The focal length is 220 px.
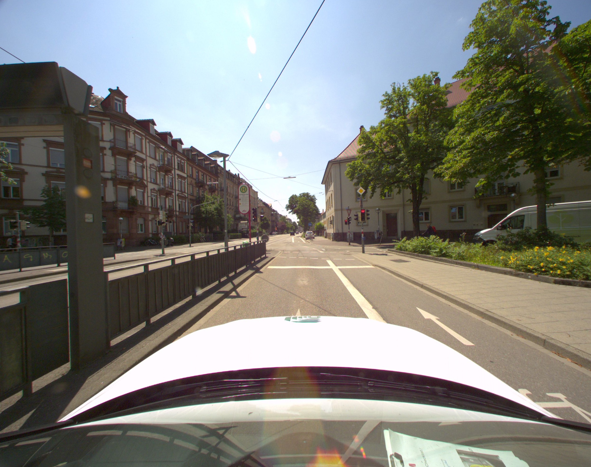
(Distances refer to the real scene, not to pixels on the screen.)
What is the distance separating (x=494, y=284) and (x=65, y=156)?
8053 mm

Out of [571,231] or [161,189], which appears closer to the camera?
[571,231]

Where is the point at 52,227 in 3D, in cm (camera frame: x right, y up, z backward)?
(-2361, 45, -2109)

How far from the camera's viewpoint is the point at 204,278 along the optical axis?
17.5 ft

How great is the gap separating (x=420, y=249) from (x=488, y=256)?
11.9 feet

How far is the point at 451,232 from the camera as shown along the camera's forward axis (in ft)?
74.6

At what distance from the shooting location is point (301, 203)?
5786 cm

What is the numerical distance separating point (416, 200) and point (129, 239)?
3489cm

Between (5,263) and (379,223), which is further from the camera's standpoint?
(379,223)

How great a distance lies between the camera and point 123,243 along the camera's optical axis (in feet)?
81.1

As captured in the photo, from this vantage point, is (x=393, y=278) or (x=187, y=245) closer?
(x=393, y=278)

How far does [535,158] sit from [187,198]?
148 ft

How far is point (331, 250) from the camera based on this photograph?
1826cm

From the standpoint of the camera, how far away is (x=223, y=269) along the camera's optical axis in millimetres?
6530

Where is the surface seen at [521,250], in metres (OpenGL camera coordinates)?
(6.60, -0.55, -6.57)

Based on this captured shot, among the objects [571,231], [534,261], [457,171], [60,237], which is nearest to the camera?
[534,261]

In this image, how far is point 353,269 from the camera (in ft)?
29.5

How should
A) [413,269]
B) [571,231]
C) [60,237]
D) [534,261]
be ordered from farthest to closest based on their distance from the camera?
[60,237], [571,231], [413,269], [534,261]

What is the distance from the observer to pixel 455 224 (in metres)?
22.5

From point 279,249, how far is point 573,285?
16.4 meters

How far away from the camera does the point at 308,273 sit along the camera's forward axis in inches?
326

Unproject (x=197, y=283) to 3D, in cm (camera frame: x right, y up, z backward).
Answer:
(-233, -115, -505)

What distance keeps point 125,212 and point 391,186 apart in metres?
31.6
